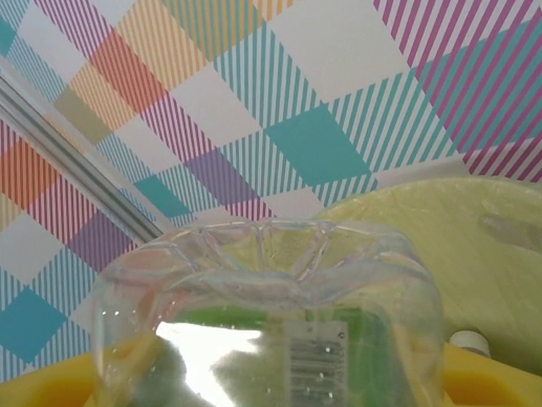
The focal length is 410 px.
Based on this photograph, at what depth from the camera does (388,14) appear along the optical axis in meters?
0.290

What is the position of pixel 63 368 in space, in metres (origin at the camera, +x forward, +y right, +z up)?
(0.072, -0.037, -0.029)

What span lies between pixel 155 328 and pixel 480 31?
289 mm

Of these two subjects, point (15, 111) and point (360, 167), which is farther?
point (15, 111)

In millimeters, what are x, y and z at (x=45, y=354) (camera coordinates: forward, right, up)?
(662, -369, -246)

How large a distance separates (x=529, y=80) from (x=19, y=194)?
709mm

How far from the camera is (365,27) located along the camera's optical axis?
30.5 cm

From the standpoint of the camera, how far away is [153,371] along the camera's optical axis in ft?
0.210

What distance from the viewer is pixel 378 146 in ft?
1.260

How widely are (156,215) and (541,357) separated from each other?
622 millimetres

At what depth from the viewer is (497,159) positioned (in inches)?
13.18

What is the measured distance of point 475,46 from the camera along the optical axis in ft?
0.915

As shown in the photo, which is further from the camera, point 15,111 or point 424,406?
point 15,111

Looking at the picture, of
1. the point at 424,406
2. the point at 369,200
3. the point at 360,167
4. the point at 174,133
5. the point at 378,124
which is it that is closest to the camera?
the point at 424,406

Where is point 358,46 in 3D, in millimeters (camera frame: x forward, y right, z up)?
(320, 68, 122)

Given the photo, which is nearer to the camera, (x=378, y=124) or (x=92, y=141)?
(x=378, y=124)

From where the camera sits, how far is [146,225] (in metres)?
0.777

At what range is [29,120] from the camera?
673 millimetres

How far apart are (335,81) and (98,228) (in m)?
0.561

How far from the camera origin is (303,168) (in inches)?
18.02

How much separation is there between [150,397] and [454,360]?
0.174ft

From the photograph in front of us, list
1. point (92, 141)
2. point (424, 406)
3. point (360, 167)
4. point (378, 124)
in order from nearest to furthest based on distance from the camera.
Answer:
point (424, 406), point (378, 124), point (360, 167), point (92, 141)

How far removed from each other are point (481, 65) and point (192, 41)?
10.13 inches
